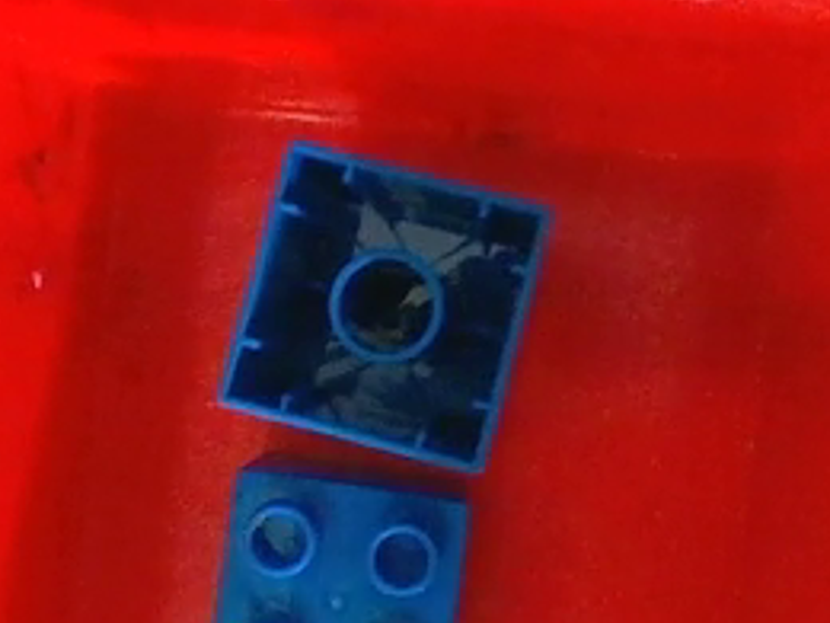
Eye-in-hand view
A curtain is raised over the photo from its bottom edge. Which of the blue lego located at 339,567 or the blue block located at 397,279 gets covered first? The blue lego
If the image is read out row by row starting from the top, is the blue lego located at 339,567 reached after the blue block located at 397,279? Yes
